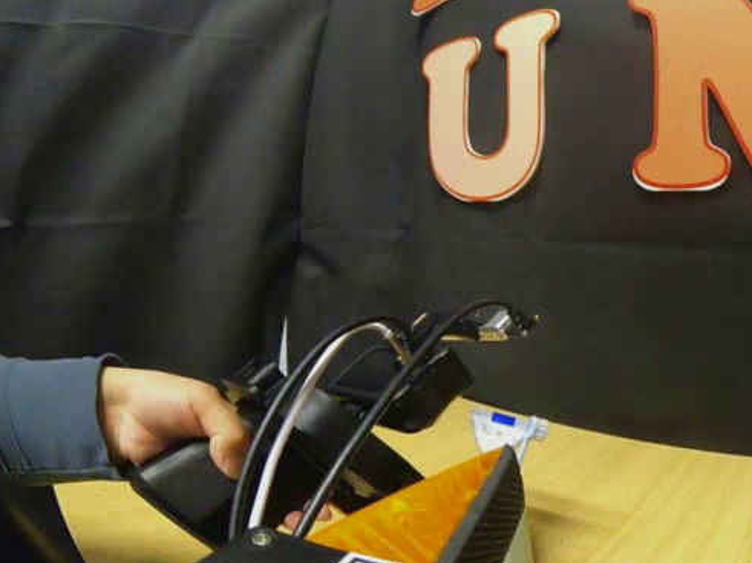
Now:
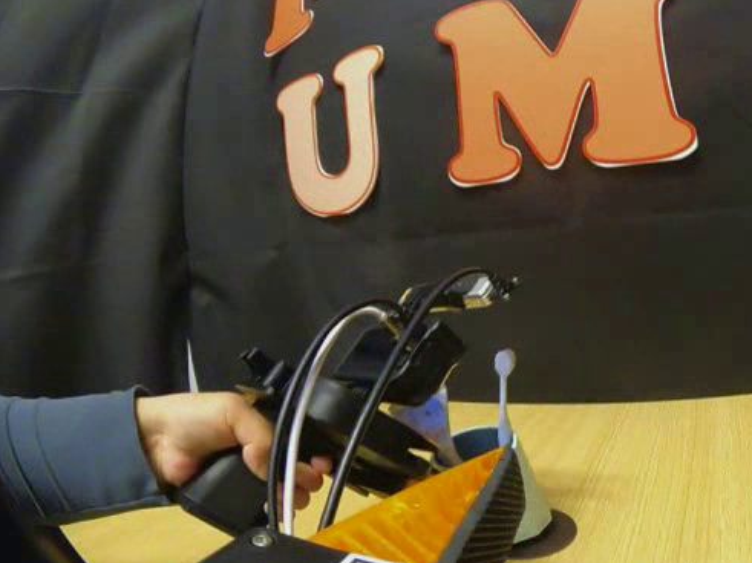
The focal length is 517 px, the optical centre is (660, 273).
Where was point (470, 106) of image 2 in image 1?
[670, 93]
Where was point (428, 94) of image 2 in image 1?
[615, 72]
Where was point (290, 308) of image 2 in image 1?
[409, 297]
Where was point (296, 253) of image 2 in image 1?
[425, 237]
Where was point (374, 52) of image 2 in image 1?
[548, 17]
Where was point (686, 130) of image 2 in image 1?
out of view
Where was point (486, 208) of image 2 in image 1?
[673, 220]
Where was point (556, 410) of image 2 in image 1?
[712, 469]
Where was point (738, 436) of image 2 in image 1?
out of view
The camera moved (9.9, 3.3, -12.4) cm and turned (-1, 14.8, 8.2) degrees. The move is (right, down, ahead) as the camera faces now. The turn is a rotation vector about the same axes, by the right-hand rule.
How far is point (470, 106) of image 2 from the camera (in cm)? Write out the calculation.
Same point in image 1: (670, 93)
Lens distortion: too large to triangulate
Estimated depth: about 63.3 cm
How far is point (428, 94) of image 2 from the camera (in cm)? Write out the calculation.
Same point in image 1: (615, 72)
Lens distortion: too large to triangulate
Estimated depth: about 64.5 cm
